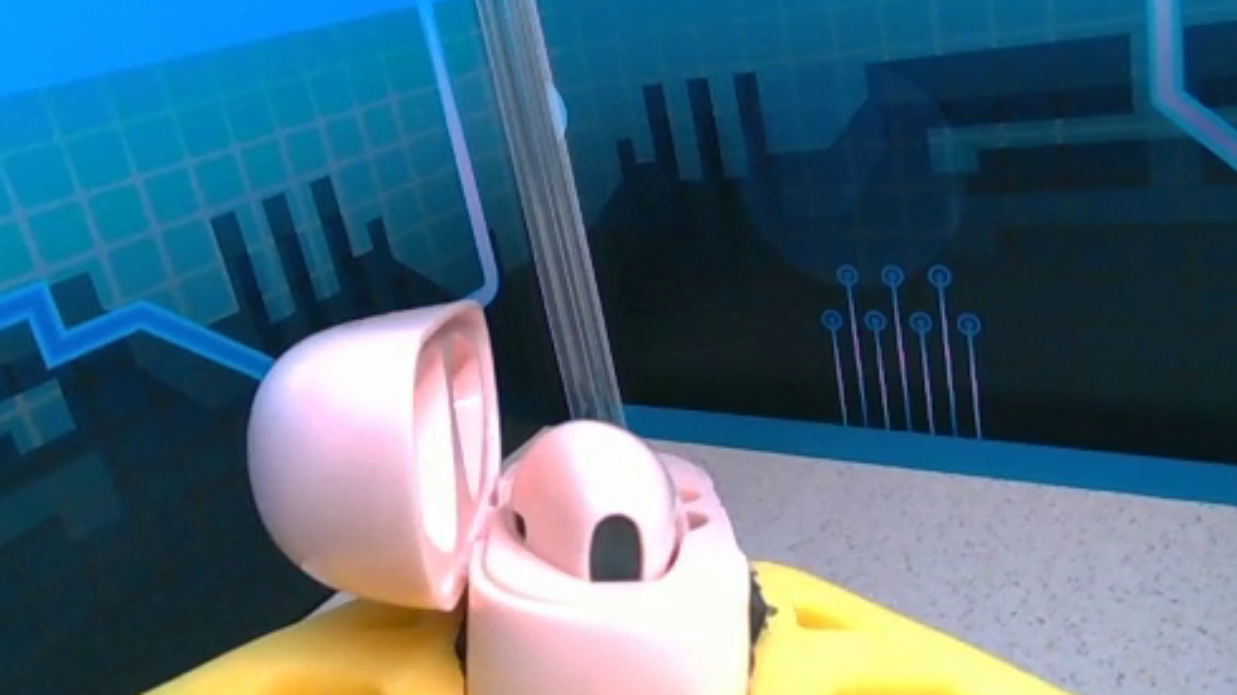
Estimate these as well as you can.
**Question:** Planning a pinch grasp on the earbud at (590, 489): how wide is it? I need it in centimetres.
**Answer:** roughly 1.2 cm

**Question:** How far is the earbud at (590, 489) from me, looking through this camera? I need it in centimetres.
**Answer:** roughly 6.8 cm

